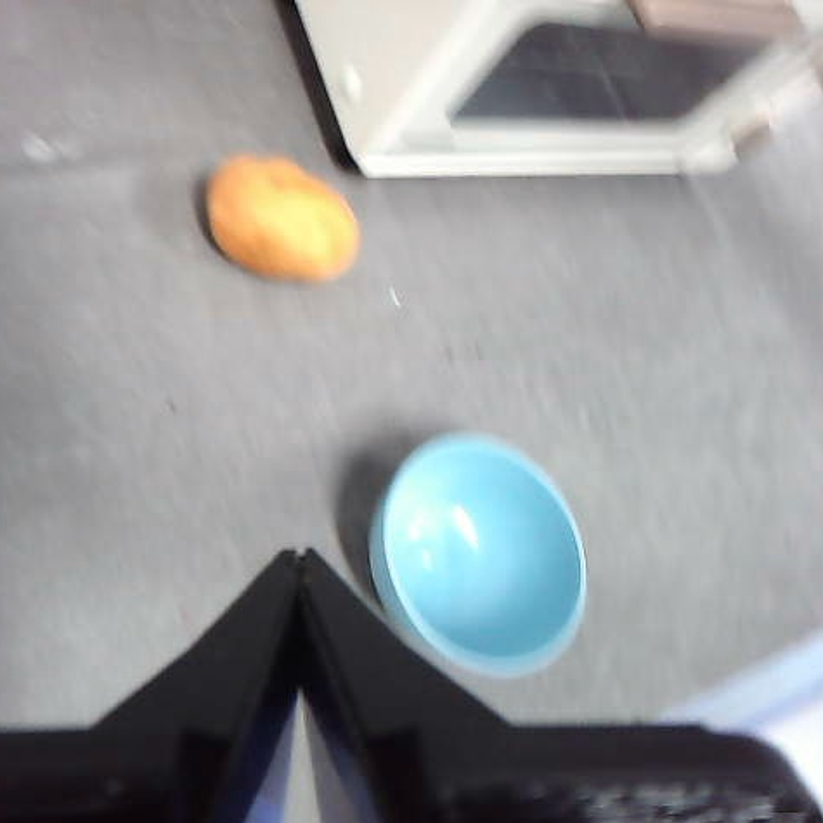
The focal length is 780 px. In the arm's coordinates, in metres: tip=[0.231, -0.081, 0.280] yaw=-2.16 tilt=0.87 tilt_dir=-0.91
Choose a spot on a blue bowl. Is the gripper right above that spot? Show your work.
Blue bowl: pixel (479, 551)
Where the gripper would land: (88, 734)
Error right in the image ≈ 0.207 m
Error up in the image ≈ 0.100 m
Image right, in the arm's axes = (cos(yaw), sin(yaw)) = (cos(-2.16), sin(-2.16)) = (-0.556, -0.831)
Image up, in the arm's axes = (-sin(yaw), cos(yaw)) = (0.831, -0.556)
Move = error right × image right + error up × image up = 0.207 × (-0.556, -0.831) + 0.100 × (0.831, -0.556) = (-0.032, -0.228) m
Target = tip + move = (0.231, -0.081) + (-0.032, -0.228) = (0.199, -0.309) m
Length of the move = √((-0.032)² + (-0.228)²) = 0.230 m
Lined up (within 0.02 m)? 0.230 ≥ 0.02, so no
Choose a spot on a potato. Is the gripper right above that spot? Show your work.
Potato: pixel (279, 219)
Where the gripper would land: (88, 734)
Error right in the image ≈ 0.069 m
Error up in the image ≈ 0.265 m
Image right, in the arm's axes = (cos(yaw), sin(yaw)) = (cos(-2.16), sin(-2.16)) = (-0.556, -0.831)
Image up, in the arm's axes = (-sin(yaw), cos(yaw)) = (0.831, -0.556)
Move = error right × image right + error up × image up = 0.069 × (-0.556, -0.831) + 0.265 × (0.831, -0.556) = (0.182, -0.205) m
Target = tip + move = (0.231, -0.081) + (0.182, -0.205) = (0.413, -0.286) m
Length of the move = √(0.182² + (-0.205)²) = 0.274 m
Lined up (within 0.02 m)? 0.274 ≥ 0.02, so no
